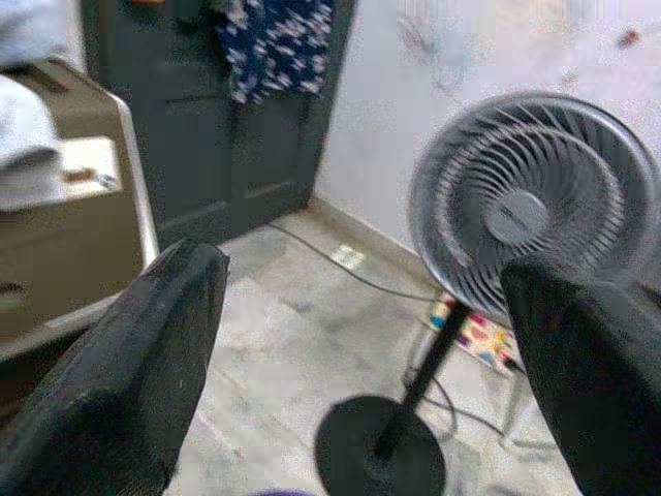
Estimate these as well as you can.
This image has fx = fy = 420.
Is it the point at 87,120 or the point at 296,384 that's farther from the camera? point at 296,384
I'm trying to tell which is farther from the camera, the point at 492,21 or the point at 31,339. point at 492,21
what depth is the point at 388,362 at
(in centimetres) 112.2
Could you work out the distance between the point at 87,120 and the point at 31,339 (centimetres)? 20.7
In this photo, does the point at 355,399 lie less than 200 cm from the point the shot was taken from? yep
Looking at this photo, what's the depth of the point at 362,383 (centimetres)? 105.0
